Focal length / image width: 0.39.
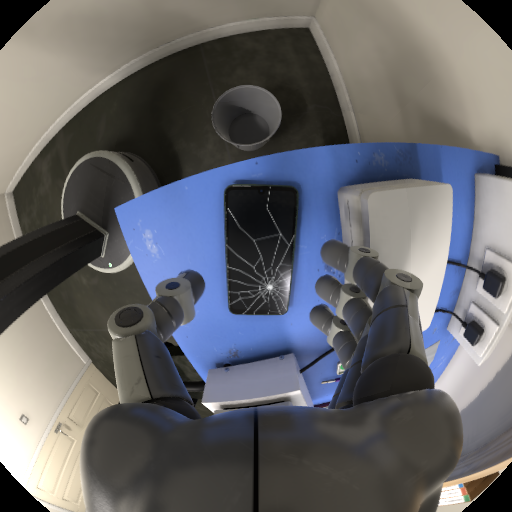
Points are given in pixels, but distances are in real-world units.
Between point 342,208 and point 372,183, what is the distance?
0.046 metres

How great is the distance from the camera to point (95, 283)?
3.690ft

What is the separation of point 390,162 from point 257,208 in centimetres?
16.6

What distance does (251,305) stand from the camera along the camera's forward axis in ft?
0.761

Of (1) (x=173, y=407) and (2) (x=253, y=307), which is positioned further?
(2) (x=253, y=307)

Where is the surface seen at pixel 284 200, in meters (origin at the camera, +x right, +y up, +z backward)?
(0.028, 0.054, -0.186)

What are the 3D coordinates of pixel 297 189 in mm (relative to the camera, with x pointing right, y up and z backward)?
(42, 67, -190)

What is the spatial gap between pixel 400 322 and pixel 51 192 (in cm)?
183.7

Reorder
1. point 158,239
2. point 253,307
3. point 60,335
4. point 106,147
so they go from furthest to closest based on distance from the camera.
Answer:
1. point 60,335
2. point 106,147
3. point 253,307
4. point 158,239

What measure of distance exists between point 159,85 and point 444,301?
54.44 inches

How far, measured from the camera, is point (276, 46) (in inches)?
23.64

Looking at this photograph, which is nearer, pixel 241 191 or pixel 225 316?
pixel 241 191

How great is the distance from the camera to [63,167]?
0.796m

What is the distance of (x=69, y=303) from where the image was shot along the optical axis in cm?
122.4

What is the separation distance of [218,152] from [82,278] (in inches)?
54.09

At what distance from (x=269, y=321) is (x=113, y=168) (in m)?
0.834

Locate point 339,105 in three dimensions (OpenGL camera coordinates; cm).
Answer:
(42.0, 75.6, -72.9)

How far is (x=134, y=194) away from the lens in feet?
2.160

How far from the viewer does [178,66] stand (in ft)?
2.089

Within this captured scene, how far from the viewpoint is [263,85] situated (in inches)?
27.72

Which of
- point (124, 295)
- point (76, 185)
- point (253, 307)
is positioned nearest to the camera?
point (253, 307)

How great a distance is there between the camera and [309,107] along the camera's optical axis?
745 millimetres
